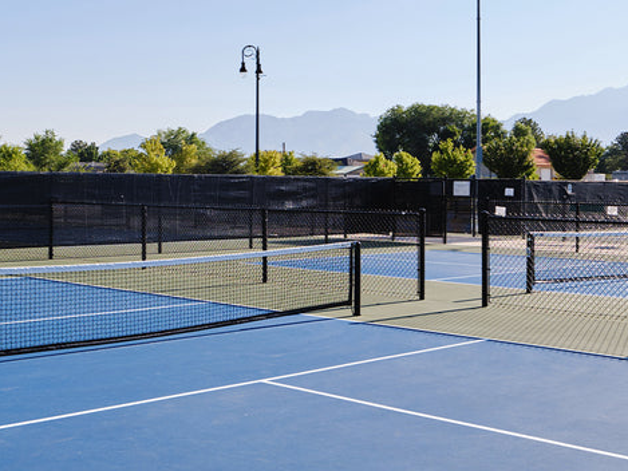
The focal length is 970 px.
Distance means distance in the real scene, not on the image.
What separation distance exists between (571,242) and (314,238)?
797 centimetres

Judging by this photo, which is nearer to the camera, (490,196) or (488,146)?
(490,196)

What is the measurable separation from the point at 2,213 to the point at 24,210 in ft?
2.03

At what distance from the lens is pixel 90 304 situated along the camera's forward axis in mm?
14268

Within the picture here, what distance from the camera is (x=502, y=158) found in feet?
194

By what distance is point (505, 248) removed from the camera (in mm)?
26384

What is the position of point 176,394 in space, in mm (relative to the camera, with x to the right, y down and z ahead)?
(-1172, 1352, 8326)

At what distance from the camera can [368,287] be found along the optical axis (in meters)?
16.6

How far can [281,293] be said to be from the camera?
15526 mm

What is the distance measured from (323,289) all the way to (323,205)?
56.5 ft

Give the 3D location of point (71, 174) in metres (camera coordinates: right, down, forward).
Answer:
(-6.47, -1.63, 26.24)

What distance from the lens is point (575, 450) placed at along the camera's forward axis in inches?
256

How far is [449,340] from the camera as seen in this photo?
36.1 ft

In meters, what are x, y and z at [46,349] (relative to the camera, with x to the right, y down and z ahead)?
(-2.77, 1.19, 10.19)

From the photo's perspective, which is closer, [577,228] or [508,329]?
[508,329]

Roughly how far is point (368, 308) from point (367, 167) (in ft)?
201

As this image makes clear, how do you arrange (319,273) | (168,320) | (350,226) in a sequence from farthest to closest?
(350,226)
(319,273)
(168,320)

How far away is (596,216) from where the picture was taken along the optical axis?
34.8m

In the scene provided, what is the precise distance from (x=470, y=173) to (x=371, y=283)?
5237 centimetres

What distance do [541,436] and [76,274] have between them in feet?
43.7

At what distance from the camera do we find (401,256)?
2357 centimetres

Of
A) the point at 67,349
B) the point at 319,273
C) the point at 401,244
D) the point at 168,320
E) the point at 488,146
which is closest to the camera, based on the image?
the point at 67,349

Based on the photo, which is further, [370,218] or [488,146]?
[488,146]
